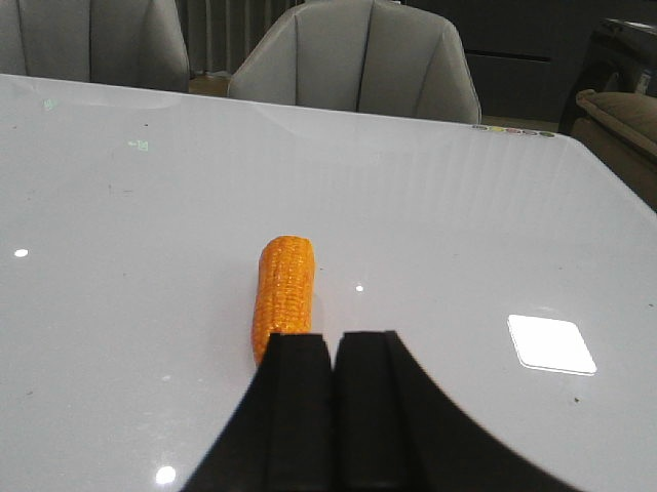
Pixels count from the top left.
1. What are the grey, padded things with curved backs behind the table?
They are chairs.
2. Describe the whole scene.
A white table holds an orange, bumpy, elongated object and a flat white rectangle off to the right. Grey padded chairs stand behind the table, and dark gripper fingers reach in from the bottom of the view.
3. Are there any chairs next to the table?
Yes, there are grey chairs along the far side of the table.
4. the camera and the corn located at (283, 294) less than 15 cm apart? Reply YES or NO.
NO
